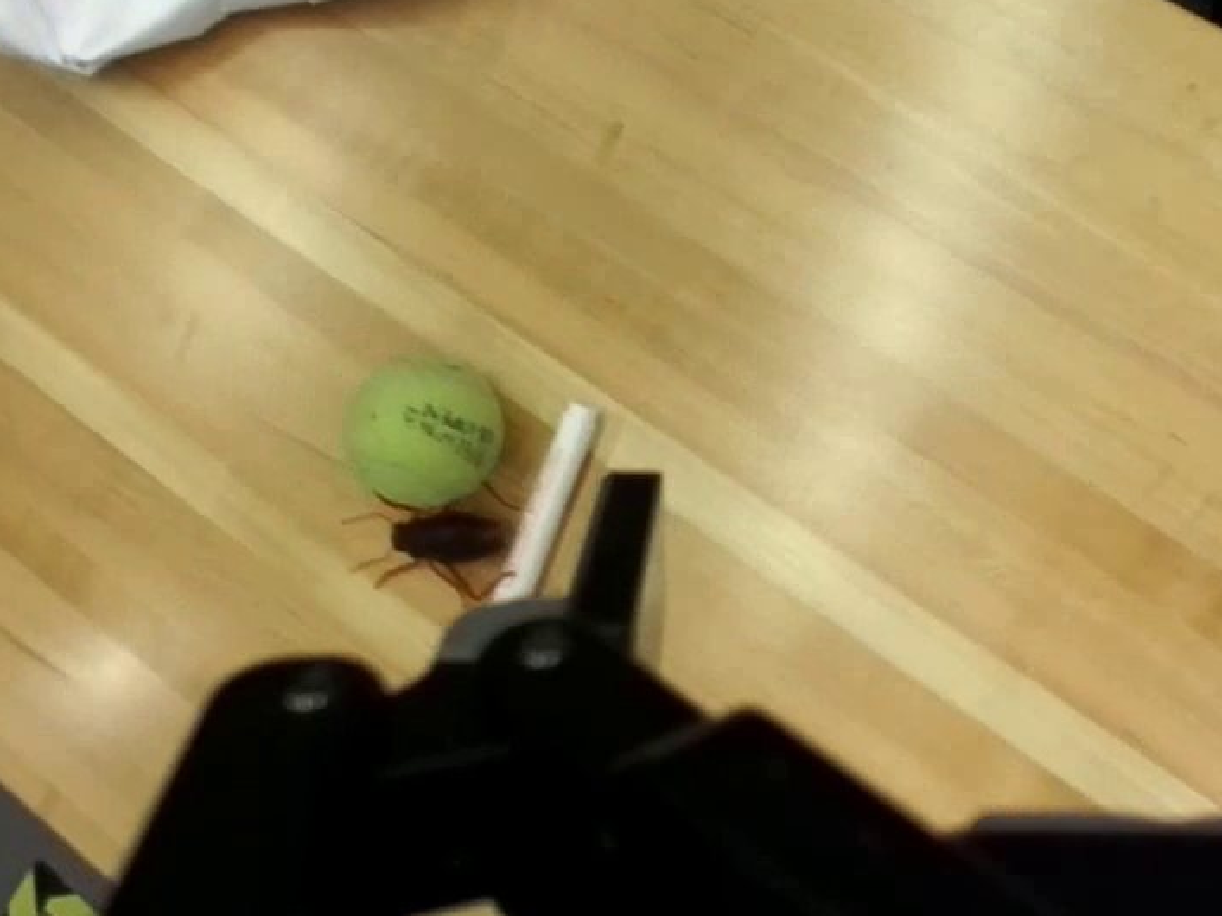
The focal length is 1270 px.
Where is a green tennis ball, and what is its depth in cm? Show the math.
Location: (427, 431)
Opposite edges: (344, 434), (502, 434)
Span in the image = 502 - 344 = 158 px
True span: about 6.2 cm
Distance = focal length * true span / span in the image = 1270 * 6.2 / 158 = 49.8 cm
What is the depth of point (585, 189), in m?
0.56
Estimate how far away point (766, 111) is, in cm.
54.1
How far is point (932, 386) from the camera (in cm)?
52.1
